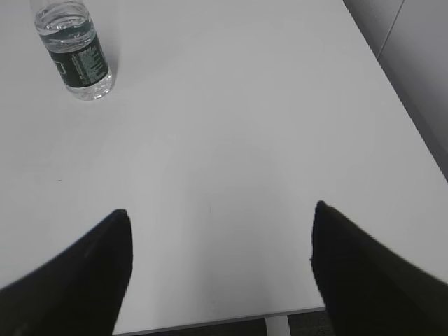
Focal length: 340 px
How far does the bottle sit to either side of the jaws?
16.1 cm to the left
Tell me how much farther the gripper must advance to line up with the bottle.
About 31.3 cm
